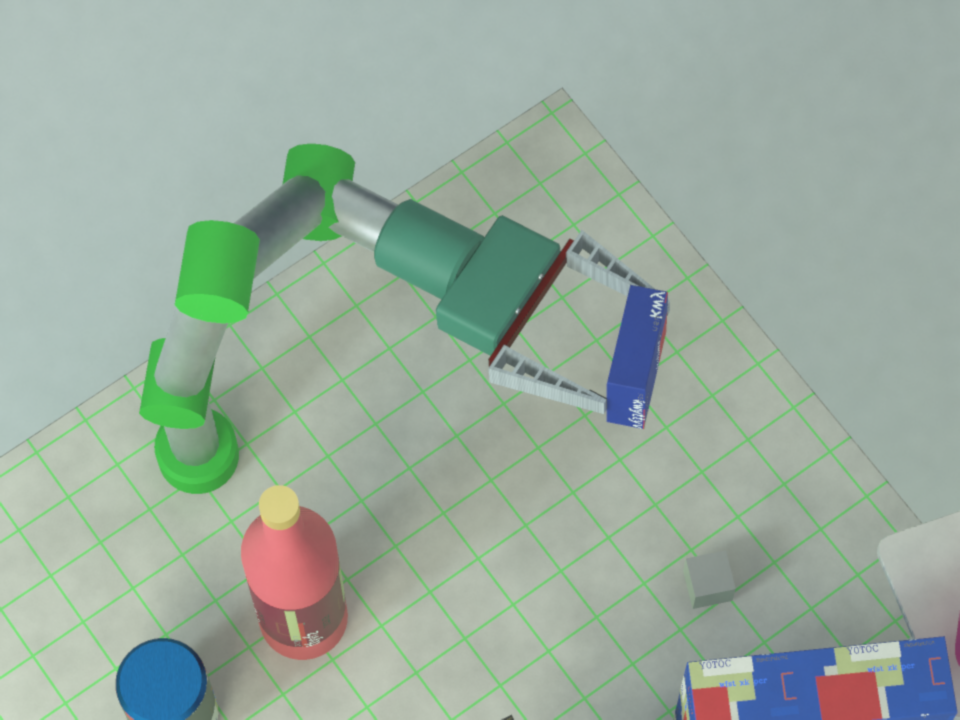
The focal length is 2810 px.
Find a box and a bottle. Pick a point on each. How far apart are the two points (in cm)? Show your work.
Box: at (637, 356), depth ≈ 207.2 cm
Bottle: at (294, 577), depth ≈ 219.0 cm
Difference in the image plane ≈ 31.3 cm
Depth difference = 219.0 − 207.2 = 11.8 cm
Total distance = √(difference in the image plane² + depth difference²) = √(31.3² + 11.8²) = 33.5 cm
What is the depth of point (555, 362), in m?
2.477
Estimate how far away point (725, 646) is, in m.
2.382
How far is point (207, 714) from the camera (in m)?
2.299
